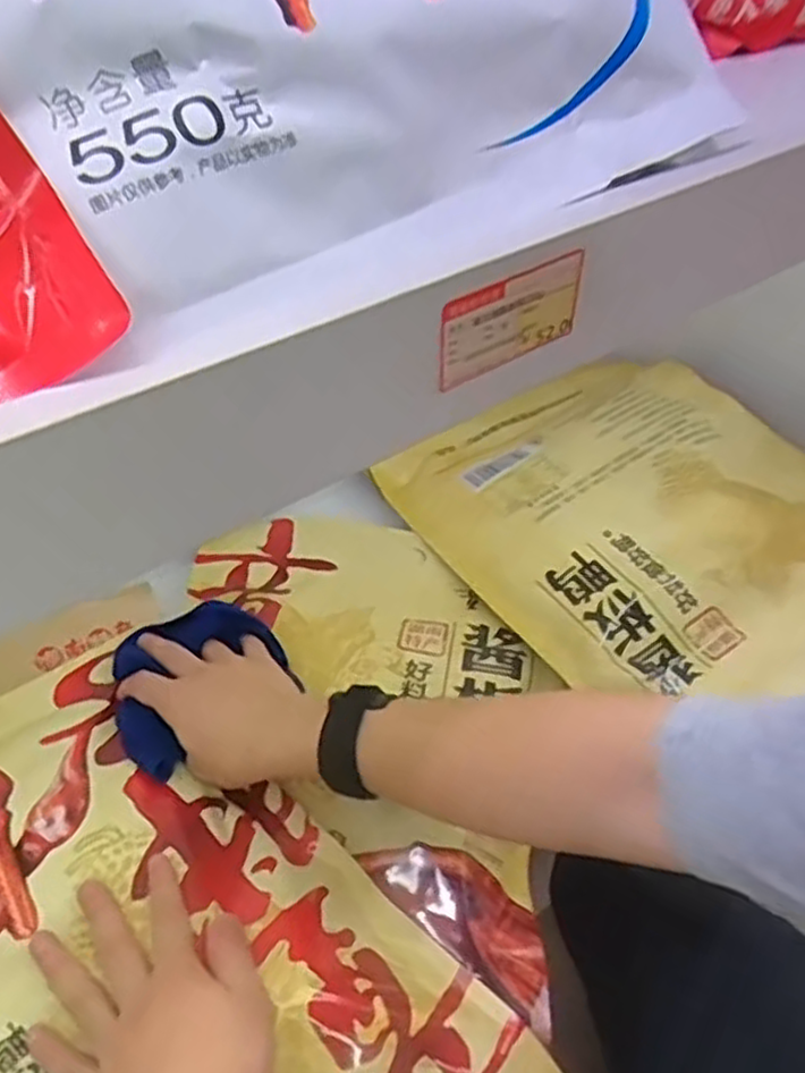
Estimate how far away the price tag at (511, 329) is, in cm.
31.3
